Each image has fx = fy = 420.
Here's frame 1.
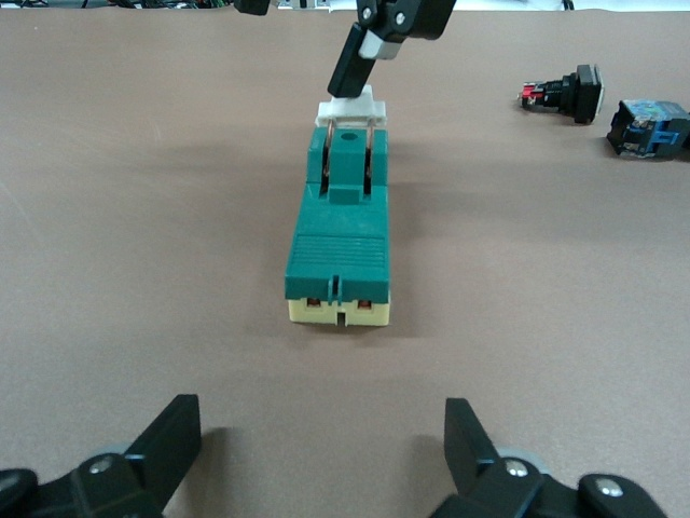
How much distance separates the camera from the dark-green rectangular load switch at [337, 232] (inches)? 7.3
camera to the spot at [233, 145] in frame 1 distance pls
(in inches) 12.3
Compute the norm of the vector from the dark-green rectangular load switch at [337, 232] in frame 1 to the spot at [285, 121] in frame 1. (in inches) 7.7
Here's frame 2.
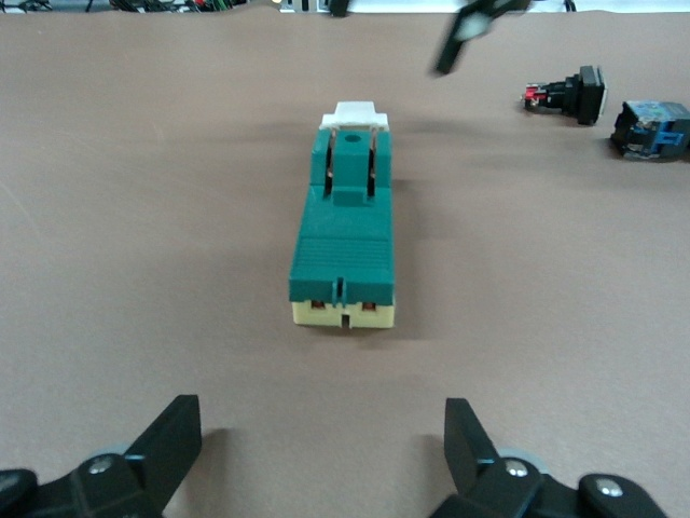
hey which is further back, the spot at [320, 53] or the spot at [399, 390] spot at [320, 53]
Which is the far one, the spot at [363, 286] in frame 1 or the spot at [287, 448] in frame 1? spot at [363, 286] in frame 1
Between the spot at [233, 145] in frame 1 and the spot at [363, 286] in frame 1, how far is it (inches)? 7.8
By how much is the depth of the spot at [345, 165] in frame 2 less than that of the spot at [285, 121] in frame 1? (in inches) 5.4
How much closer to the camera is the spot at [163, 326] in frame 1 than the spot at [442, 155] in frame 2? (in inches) 4.8
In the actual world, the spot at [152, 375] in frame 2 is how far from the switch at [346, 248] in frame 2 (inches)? 3.7
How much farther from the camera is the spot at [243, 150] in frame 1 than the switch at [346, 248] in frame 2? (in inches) 5.0
